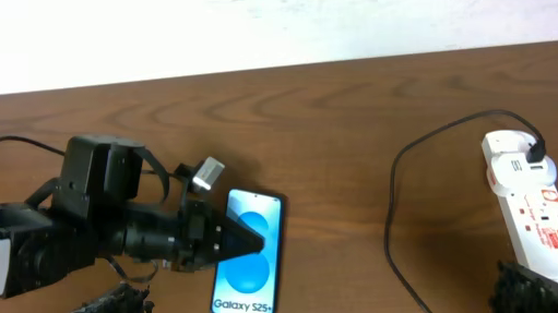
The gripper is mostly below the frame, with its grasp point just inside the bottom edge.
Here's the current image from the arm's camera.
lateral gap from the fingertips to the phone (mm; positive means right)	-73
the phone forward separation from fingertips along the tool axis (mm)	267
